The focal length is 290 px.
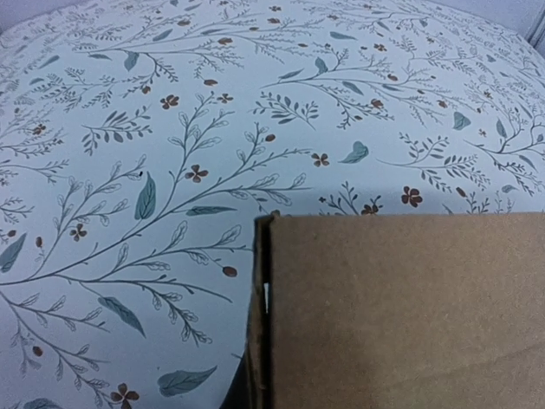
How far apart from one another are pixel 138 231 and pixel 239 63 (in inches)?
6.98

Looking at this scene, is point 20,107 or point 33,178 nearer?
point 33,178

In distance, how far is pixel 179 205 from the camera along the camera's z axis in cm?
17.4

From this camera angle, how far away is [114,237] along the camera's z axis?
160mm

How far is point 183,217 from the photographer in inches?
6.71

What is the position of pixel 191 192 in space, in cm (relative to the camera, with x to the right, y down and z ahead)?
(-5.1, -0.7, 17.9)

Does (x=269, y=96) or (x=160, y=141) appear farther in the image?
(x=269, y=96)

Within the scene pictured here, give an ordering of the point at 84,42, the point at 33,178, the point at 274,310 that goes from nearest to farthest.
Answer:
the point at 274,310
the point at 33,178
the point at 84,42

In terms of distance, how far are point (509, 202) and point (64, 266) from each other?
332mm

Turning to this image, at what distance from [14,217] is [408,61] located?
0.399 meters

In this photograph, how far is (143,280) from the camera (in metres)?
0.150

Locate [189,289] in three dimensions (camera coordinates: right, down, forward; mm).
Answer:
(-44, 46, 149)

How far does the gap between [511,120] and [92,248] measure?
41.2 cm

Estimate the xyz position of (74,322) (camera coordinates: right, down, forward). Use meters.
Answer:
(-0.111, 0.067, 0.133)

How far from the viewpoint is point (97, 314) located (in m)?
0.137

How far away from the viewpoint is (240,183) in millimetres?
185

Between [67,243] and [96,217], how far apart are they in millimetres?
26

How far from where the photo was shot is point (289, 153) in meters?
0.199

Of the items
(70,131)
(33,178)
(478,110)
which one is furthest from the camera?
(478,110)

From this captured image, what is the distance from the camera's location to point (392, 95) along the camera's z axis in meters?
0.243

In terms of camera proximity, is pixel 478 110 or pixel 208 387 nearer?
pixel 208 387

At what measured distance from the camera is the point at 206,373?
129mm

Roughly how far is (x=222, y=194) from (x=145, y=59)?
0.600 ft
